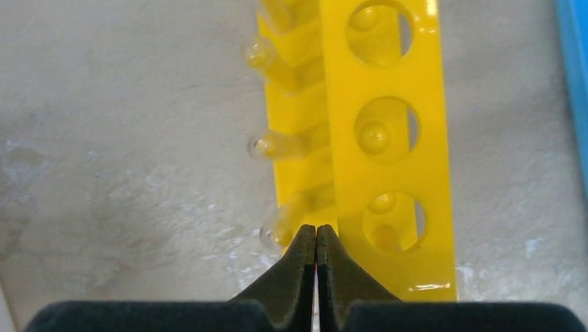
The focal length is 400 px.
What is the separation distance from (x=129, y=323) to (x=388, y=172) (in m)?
0.103

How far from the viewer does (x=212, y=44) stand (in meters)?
0.230

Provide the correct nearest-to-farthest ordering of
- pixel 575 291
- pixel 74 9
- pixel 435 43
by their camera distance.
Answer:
pixel 435 43, pixel 575 291, pixel 74 9

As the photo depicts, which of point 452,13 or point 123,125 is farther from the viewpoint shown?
point 123,125

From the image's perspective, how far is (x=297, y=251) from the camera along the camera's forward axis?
112 millimetres

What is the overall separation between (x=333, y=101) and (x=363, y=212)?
0.121 ft

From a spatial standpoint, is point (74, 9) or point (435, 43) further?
point (74, 9)

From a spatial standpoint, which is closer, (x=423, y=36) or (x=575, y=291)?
(x=423, y=36)

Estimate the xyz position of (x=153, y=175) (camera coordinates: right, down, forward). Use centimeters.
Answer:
(-8.2, 0.6, 23.7)

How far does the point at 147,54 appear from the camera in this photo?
0.235m

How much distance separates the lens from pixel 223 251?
23.2cm

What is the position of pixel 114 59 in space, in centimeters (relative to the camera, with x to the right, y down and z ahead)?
(-10.3, -6.1, 23.8)

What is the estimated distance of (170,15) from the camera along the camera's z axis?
0.233 metres

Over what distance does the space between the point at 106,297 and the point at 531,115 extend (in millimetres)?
268

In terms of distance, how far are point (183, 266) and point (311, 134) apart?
11.6cm

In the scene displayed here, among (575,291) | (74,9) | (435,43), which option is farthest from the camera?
(74,9)

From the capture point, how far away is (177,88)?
0.765ft

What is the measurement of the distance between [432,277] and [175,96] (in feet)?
0.573

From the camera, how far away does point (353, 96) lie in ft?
0.417

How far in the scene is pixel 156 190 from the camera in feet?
0.776

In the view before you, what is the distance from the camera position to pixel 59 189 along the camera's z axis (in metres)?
0.245

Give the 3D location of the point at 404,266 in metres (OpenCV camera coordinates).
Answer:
(0.036, 0.033, 0.124)

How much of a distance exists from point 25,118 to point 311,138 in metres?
0.180
